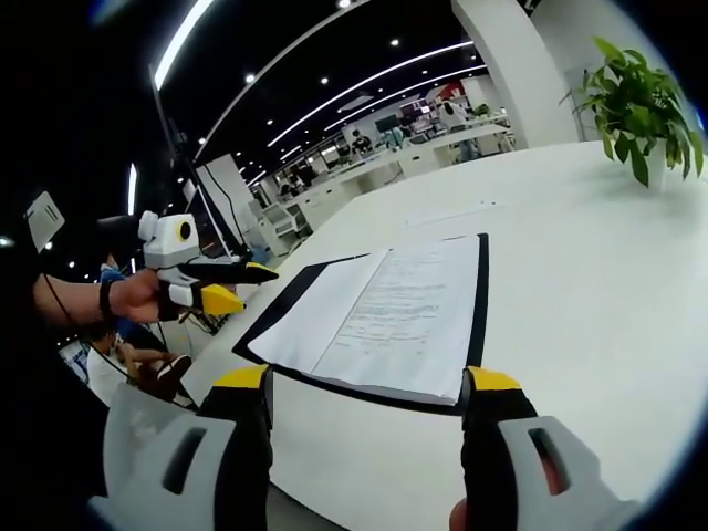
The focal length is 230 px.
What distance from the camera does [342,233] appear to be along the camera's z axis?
0.781 m

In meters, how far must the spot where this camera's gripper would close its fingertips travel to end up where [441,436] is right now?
0.108

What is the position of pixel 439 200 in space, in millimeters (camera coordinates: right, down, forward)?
(225, -202, 632)

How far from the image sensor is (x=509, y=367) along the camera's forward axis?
0.578ft

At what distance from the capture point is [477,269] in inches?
12.16

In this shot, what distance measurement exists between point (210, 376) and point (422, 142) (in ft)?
13.191

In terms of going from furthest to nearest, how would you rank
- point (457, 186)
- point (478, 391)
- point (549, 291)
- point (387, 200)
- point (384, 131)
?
point (384, 131), point (387, 200), point (457, 186), point (549, 291), point (478, 391)

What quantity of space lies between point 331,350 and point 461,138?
252.7cm

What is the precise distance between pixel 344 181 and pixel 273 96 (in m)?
2.655

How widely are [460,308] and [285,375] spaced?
26.2cm

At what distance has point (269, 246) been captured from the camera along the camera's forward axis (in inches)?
148.67

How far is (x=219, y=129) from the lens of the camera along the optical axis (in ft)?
10.507

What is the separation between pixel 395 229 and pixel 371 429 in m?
0.485

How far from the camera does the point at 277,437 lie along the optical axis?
0.217m

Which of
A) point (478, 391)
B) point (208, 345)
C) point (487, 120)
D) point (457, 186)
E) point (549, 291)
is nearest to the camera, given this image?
point (478, 391)

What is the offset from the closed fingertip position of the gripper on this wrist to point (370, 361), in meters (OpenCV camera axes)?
(0.005, 0.043, 0.130)

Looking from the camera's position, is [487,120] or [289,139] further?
[289,139]

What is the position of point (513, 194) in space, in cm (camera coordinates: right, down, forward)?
(36.6, -18.5, 45.8)

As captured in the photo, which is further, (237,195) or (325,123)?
(325,123)

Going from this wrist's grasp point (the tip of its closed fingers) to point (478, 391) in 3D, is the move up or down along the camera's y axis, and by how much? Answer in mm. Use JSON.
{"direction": "up", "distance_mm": 19}

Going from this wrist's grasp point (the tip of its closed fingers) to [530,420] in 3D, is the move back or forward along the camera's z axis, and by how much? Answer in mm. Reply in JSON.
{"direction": "back", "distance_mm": 80}

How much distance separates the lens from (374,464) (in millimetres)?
157

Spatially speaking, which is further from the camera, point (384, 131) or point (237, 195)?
point (384, 131)

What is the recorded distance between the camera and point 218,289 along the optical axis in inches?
8.00

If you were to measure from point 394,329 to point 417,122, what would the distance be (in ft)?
17.515

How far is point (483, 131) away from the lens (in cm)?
195.3

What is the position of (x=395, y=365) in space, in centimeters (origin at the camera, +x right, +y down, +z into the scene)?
(3.5, 10.1, 23.3)
